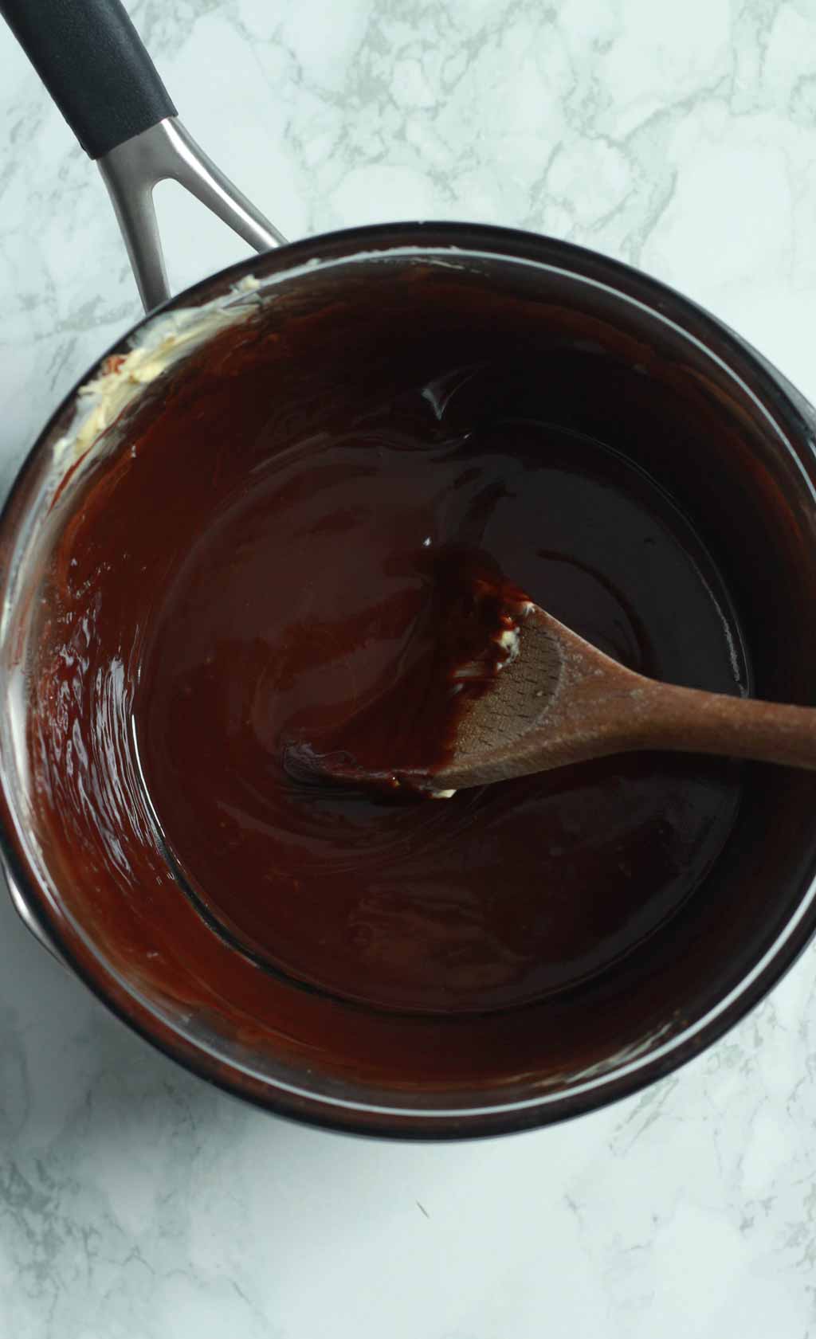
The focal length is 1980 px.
What depth does the camera see the white butter residue at?
~38.6 cm
I'm wondering how far the melted chocolate near x=318, y=639 is from the white butter residue near x=147, y=366.
~7.1 cm
What distance separates the melted chocolate near x=318, y=639 from the camera?
~42.2 cm
Find the distance between point x=347, y=531 and the camera.
~42.5 cm
Measure how far point x=347, y=531 and point x=772, y=63 are from each other.
~14.7 cm
